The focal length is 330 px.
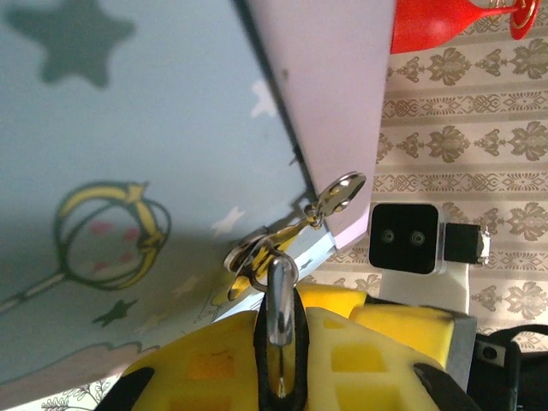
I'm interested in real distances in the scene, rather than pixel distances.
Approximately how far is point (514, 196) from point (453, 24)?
0.327 m

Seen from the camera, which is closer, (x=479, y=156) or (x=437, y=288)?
(x=437, y=288)

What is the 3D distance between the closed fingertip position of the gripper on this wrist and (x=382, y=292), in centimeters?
13.3

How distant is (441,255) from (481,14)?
0.421 meters

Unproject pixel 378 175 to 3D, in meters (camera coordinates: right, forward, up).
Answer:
(0.195, 0.639, 0.059)

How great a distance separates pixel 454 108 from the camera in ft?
1.981

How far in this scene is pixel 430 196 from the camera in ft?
2.028

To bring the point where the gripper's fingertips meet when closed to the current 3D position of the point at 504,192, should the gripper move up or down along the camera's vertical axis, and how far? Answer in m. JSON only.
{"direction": "up", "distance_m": 0.059}

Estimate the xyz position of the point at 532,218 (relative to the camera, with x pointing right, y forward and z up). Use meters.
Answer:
(0.450, 0.581, -0.022)

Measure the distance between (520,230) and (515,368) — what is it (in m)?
0.540

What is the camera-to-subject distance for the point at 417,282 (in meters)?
0.195

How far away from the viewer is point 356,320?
118 millimetres

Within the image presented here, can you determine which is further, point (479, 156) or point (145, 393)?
point (479, 156)

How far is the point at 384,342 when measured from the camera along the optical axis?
7.1 centimetres

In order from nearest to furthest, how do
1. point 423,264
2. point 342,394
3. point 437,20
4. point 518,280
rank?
point 342,394 < point 423,264 < point 437,20 < point 518,280

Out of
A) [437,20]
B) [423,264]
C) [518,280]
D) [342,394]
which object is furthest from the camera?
[518,280]

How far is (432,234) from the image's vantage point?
189 millimetres

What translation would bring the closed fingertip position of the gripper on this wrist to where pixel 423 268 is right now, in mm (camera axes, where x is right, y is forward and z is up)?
(81, 95, -1)

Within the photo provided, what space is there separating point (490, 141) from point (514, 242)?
0.608 feet

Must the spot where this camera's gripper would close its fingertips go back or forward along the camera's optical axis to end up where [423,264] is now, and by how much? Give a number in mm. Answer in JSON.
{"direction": "forward", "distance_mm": 95}

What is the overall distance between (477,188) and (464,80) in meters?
0.197

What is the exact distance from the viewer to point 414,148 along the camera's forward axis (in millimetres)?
622

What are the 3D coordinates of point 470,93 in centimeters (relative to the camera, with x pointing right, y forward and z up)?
(34.9, 59.6, 20.3)

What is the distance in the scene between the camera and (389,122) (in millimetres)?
632

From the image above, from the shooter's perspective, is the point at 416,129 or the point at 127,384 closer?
the point at 127,384

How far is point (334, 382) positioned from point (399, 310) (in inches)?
3.12

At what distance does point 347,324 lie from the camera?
80mm
